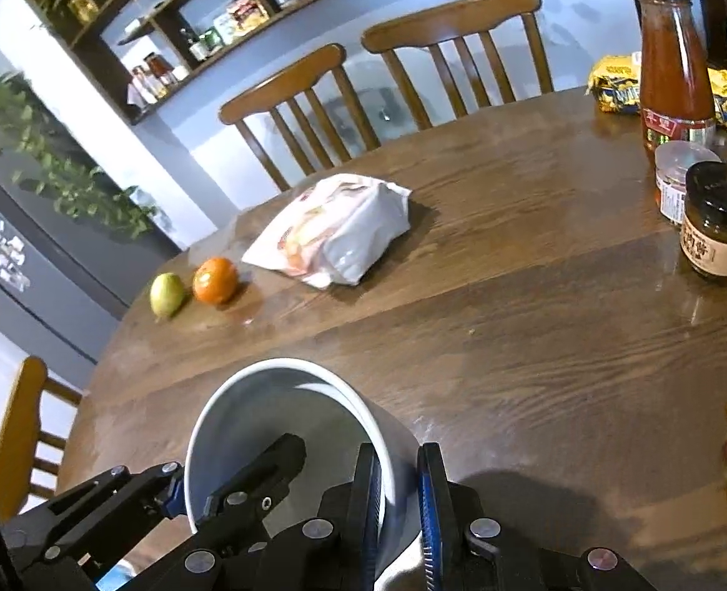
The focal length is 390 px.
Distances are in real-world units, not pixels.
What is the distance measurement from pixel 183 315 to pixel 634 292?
54.0 cm

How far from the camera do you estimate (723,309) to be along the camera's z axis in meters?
0.17

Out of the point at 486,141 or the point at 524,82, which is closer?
the point at 486,141

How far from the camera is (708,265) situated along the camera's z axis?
0.585 feet

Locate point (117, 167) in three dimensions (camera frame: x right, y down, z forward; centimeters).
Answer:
(-94.1, -52.4, 120.8)

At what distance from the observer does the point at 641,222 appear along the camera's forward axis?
9.88 inches

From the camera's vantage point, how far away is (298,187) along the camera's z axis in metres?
0.58

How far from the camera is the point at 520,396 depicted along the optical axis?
0.22m

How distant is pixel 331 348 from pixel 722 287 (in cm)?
31.6

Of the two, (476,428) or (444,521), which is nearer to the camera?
(444,521)

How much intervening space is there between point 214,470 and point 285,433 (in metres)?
0.03

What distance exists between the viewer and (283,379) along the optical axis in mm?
127

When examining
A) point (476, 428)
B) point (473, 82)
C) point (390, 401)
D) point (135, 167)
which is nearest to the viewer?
point (476, 428)

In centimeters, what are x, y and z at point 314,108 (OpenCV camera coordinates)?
(-15.6, -57.4, 107.3)

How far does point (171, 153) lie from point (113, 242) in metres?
0.39

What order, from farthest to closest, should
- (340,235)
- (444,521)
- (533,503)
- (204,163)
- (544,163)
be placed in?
(204,163) > (544,163) > (340,235) > (533,503) > (444,521)

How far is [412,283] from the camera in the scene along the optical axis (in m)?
0.33

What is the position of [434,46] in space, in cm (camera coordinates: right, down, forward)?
(15.6, -62.5, 80.0)

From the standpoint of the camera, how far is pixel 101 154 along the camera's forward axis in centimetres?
115.2

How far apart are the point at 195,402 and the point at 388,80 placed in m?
1.19

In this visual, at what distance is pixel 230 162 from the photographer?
1.42 metres

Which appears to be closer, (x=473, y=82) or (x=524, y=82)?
(x=473, y=82)

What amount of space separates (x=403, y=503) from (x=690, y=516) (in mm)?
169
